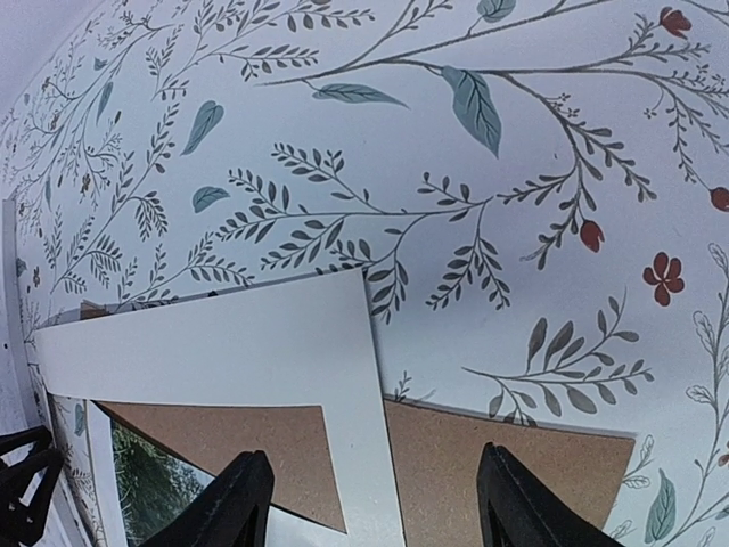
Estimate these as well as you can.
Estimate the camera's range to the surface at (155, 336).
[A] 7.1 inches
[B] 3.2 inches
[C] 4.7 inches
A
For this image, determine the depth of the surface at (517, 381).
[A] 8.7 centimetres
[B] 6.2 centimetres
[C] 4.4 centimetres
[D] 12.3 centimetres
D
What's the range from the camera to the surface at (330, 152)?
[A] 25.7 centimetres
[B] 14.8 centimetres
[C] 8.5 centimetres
B
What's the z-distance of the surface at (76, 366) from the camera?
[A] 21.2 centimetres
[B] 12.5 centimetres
A
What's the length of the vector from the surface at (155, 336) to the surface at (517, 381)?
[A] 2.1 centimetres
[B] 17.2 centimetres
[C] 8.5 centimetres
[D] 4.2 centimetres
B
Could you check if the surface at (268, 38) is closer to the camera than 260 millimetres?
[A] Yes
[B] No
A
